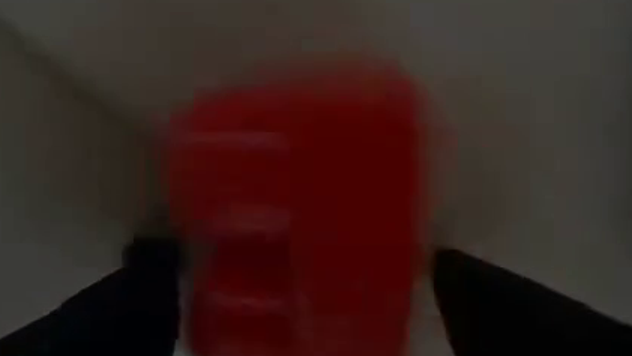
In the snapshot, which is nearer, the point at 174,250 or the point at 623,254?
the point at 174,250

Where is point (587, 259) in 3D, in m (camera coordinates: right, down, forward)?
(0.063, 0.019, 0.120)

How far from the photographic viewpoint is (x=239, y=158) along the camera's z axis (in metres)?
0.093

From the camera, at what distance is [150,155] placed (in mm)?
100

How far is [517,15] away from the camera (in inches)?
3.79

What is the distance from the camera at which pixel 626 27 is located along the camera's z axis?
99mm

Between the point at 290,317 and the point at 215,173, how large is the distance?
35 mm

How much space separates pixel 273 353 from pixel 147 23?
0.242ft

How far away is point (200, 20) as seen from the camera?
0.092m

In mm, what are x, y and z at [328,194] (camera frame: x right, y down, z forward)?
(2, 3, 95)

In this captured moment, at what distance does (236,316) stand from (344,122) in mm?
47

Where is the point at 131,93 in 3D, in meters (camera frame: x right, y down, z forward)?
(-0.037, -0.017, 0.095)

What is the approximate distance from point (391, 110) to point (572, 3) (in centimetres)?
4.0

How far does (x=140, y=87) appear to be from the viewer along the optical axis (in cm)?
9.5

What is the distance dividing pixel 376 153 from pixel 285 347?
47 millimetres

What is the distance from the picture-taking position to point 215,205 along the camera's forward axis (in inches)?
3.79

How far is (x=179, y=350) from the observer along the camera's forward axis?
11.7 centimetres

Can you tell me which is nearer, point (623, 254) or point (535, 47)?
point (535, 47)

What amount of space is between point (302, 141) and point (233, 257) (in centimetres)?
2.8

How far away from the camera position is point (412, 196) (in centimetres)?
9.9
